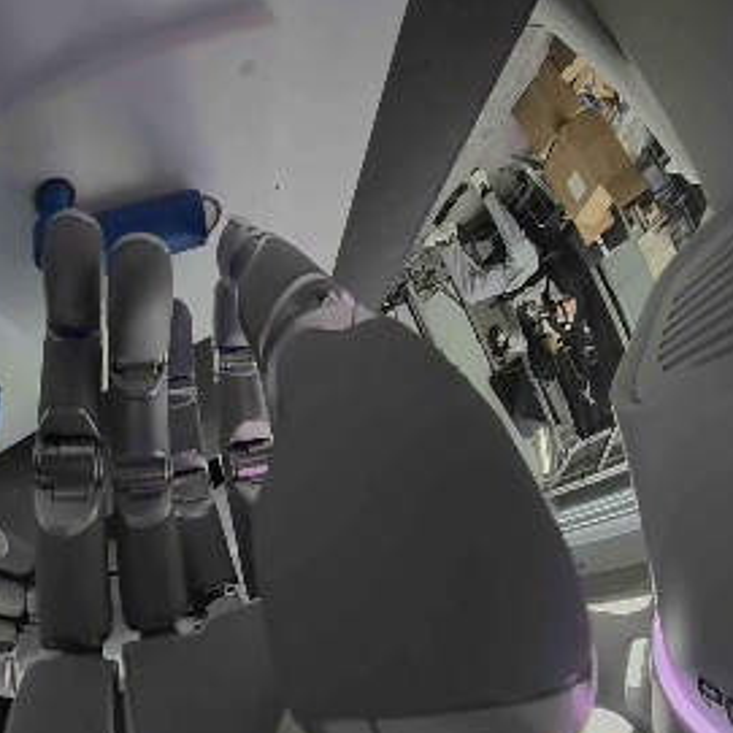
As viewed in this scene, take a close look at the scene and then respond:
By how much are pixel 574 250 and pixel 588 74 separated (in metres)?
1.008

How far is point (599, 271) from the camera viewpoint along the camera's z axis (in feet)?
7.736

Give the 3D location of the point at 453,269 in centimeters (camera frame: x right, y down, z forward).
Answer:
(56.5, -50.1, 231.0)

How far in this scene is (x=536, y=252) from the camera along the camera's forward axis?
2.245 metres

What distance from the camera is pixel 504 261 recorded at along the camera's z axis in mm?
2292

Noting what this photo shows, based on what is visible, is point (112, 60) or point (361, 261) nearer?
point (112, 60)

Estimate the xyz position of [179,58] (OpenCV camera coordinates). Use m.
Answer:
(-0.044, -0.063, 0.071)

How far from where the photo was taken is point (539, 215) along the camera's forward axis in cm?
240.0

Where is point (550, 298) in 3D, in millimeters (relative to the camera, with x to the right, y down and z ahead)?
(1319, -385, 2440)

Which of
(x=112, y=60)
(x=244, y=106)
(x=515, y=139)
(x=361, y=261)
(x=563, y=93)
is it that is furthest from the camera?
(x=515, y=139)

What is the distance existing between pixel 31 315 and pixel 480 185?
2.476 m

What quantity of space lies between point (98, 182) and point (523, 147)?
275.1 cm

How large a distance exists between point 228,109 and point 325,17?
1.48 inches

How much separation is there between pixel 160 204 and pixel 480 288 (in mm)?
2375

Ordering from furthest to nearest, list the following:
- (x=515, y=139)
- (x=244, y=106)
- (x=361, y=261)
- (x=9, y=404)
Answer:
1. (x=515, y=139)
2. (x=361, y=261)
3. (x=9, y=404)
4. (x=244, y=106)

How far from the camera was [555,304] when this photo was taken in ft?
7.881

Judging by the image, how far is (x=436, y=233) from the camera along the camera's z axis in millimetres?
2245

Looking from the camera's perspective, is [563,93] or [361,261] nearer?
[361,261]

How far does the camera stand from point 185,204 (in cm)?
10.5

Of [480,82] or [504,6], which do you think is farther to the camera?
[480,82]

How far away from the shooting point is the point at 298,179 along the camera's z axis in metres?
0.145

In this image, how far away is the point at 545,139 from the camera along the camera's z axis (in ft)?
5.983
